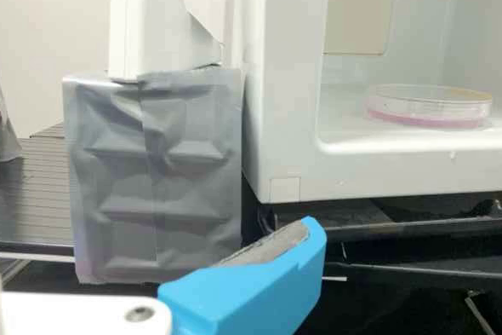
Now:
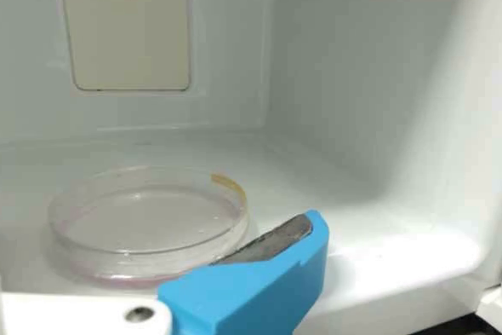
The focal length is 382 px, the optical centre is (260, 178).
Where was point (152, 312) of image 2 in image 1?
on the gripper
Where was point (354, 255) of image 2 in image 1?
out of view
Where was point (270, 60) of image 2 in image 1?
[449, 31]
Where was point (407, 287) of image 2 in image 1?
out of view
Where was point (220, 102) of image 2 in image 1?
[406, 64]
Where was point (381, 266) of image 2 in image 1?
out of view
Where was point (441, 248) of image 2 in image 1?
out of view
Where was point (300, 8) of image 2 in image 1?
out of view
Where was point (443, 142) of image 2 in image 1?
out of view
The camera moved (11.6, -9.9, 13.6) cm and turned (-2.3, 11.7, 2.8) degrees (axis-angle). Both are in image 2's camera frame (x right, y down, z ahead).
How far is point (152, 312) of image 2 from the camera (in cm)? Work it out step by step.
Same point in image 1: it moves with the camera, so can't triangulate
Estimated depth ≈ 6.8 cm
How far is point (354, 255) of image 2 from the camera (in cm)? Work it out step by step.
Same point in image 1: out of view, so can't triangulate
Estimated depth ≈ 19.1 cm
